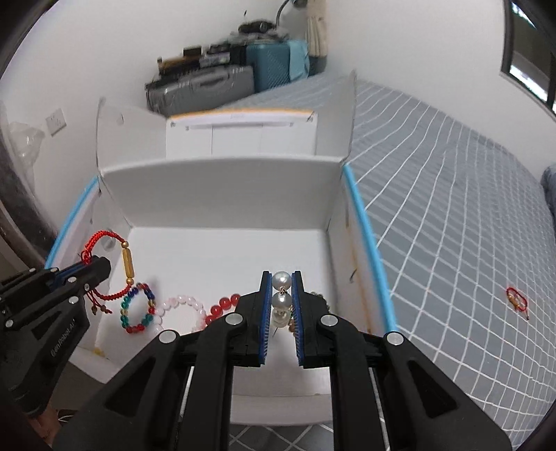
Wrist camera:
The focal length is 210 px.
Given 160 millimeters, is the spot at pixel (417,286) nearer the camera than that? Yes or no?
No.
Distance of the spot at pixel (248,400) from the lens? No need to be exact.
165 millimeters.
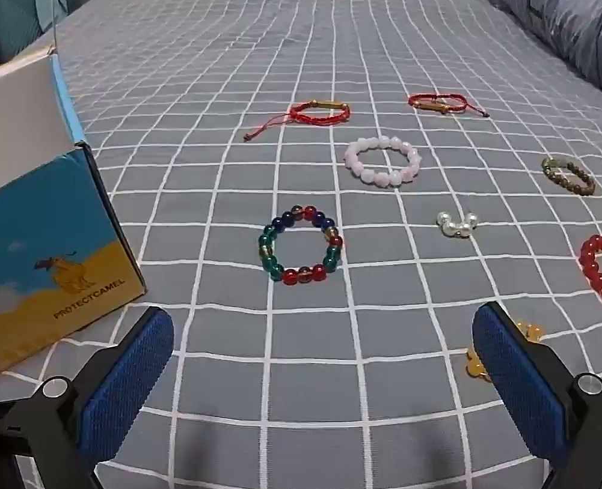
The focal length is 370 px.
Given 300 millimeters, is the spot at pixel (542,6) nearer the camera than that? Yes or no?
No.
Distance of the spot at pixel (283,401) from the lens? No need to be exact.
179 millimeters.
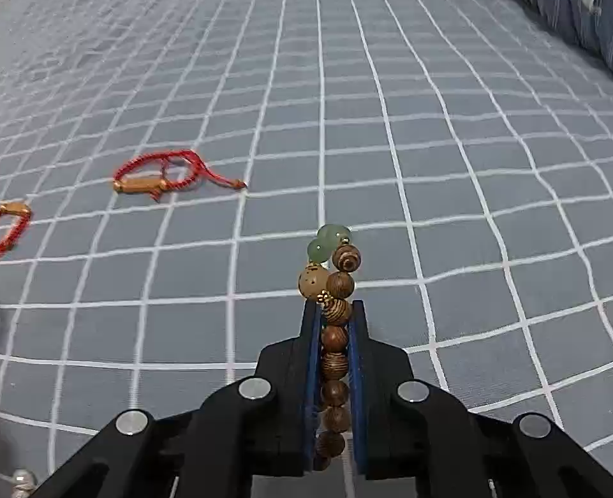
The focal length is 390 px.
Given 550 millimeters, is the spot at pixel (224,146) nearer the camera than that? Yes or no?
Yes.
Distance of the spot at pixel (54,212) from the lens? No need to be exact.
258 millimeters.
